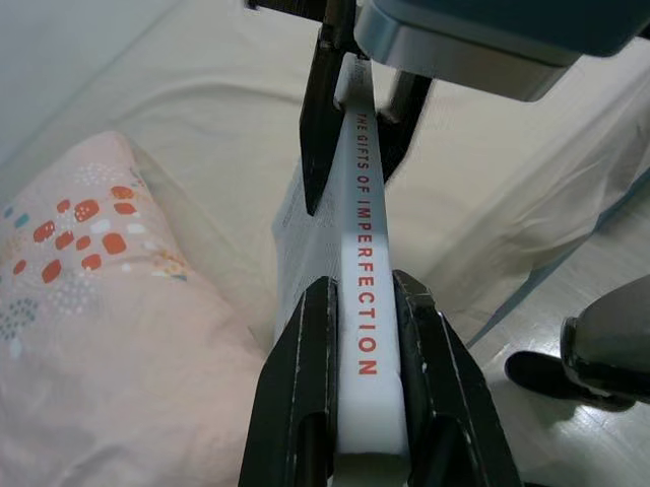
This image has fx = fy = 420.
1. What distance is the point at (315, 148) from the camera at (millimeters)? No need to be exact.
161 mm
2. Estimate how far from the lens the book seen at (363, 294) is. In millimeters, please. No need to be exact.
87 mm
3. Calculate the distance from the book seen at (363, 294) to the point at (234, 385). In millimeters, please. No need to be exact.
316 mm
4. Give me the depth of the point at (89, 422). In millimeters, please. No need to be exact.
351 mm
